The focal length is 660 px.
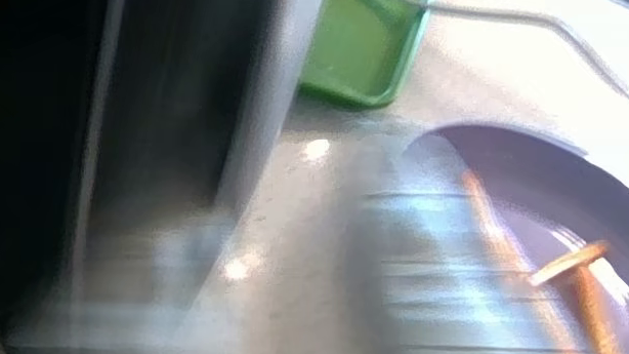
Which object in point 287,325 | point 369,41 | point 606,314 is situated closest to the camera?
point 287,325

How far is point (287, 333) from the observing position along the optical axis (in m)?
0.29

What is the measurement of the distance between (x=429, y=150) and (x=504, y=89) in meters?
0.15

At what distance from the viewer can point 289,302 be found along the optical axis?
0.996ft

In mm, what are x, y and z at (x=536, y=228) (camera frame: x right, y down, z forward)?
(126, 30, 401)

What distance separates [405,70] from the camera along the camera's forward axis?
0.46 m

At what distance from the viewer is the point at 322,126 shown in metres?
0.40

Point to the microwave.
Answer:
(135, 56)

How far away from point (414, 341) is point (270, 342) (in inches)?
2.76

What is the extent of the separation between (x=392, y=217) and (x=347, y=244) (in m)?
0.04

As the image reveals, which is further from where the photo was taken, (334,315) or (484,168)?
(484,168)

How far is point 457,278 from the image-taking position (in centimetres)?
34.7

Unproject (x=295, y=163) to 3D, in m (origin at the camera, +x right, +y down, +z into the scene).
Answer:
(-0.012, -0.007, 0.372)

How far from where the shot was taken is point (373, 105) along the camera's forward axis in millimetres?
426

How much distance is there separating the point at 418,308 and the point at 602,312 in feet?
0.36

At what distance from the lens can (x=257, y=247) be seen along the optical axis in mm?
320

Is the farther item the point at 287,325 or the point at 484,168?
the point at 484,168

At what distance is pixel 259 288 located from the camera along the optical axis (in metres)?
0.30
